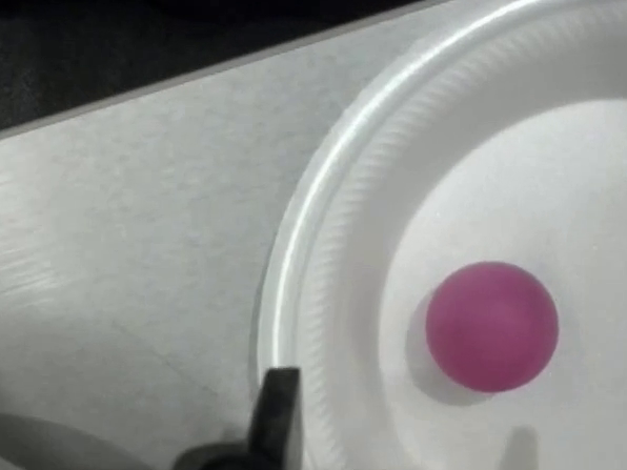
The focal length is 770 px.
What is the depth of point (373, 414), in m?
0.260
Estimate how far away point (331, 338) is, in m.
0.246
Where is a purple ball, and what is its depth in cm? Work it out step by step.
Location: (491, 327)
Edges: (426, 327), (558, 327)
Size in pixels = 558 − 426 = 132 px
True size ≈ 4.0 cm
Depth = focal length × true size / size in pixels = 770 × 4.0 / 132 = 23.3 cm
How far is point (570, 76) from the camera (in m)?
0.232
